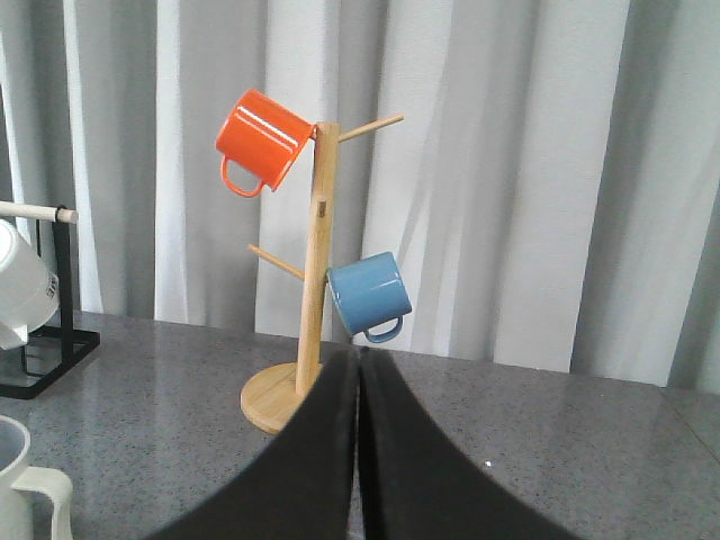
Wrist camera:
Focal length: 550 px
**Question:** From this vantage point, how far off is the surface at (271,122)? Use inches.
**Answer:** 19.3 in

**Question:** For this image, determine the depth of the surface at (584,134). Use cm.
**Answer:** 61.3 cm

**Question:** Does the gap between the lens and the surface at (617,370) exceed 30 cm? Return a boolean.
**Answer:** true

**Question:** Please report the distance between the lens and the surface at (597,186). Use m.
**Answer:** 0.625 m

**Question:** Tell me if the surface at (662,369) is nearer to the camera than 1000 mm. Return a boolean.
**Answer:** true

